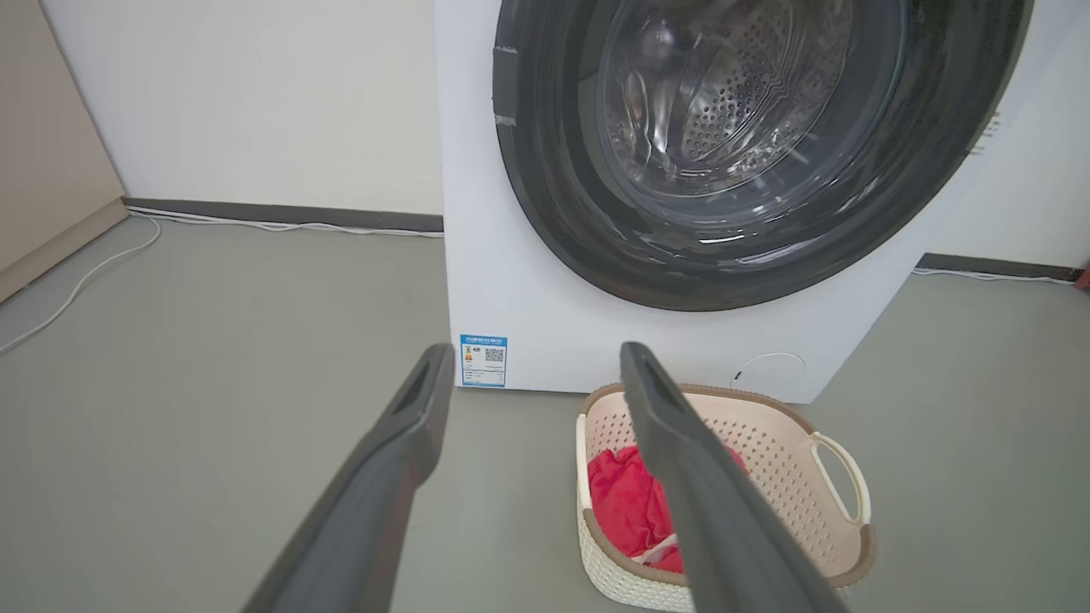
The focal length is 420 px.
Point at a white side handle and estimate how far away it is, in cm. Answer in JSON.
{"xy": [861, 520], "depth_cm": 43.1}
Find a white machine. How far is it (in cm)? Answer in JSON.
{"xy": [705, 147], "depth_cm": 50.4}
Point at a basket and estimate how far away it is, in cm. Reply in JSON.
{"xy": [754, 422], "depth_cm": 57.9}
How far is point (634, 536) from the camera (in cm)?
52.4
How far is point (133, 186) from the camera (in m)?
1.137
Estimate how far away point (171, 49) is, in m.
0.920
